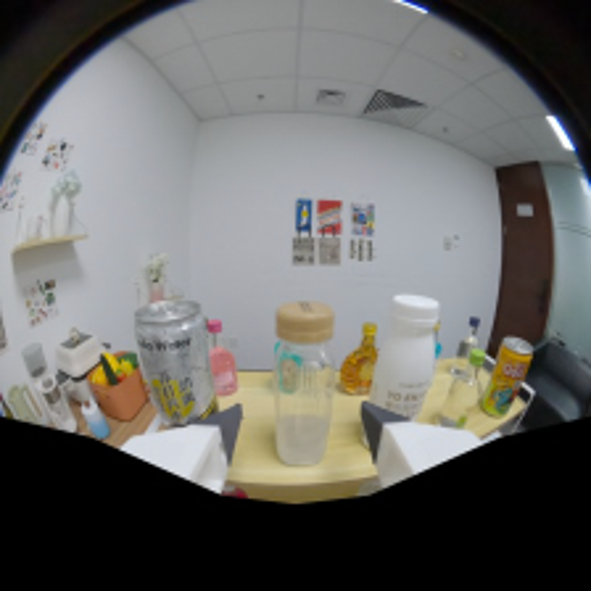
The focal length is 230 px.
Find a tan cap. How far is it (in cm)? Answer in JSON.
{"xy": [302, 323], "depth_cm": 13.7}
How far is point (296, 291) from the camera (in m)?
2.019
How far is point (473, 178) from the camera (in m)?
1.780
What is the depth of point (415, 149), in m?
1.725
